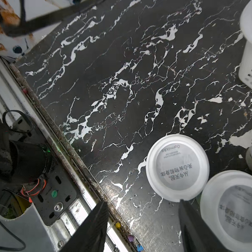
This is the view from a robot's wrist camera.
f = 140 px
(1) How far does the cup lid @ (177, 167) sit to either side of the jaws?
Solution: 1.5 inches right
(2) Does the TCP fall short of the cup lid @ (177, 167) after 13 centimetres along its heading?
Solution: no
